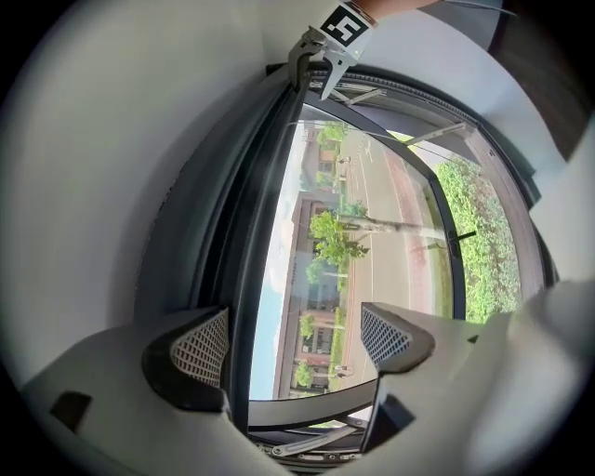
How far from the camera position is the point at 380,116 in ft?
1.32

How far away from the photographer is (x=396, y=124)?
1.341ft

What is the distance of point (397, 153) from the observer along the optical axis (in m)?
0.49

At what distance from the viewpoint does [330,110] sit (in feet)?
1.28
